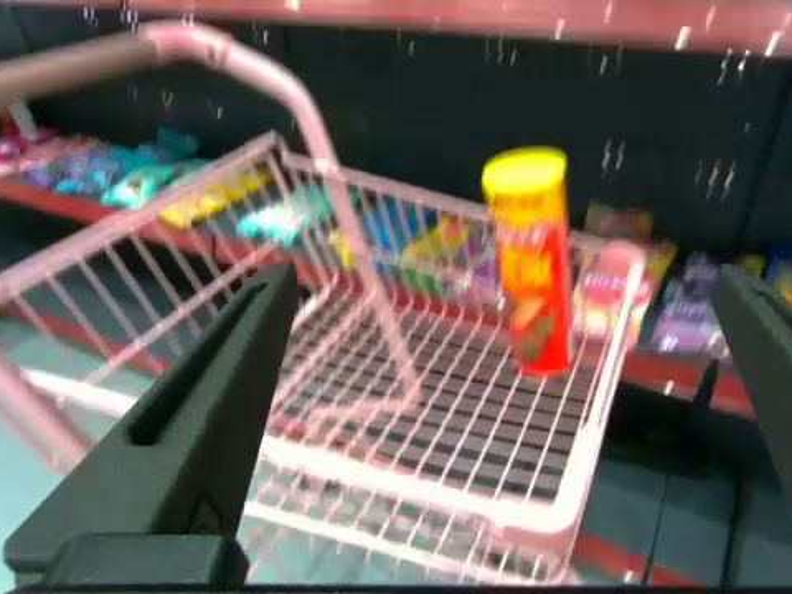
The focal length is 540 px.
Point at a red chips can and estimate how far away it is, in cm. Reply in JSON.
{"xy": [537, 263], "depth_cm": 45.8}
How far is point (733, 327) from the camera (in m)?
0.119
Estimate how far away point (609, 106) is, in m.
0.828
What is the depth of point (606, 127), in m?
0.849
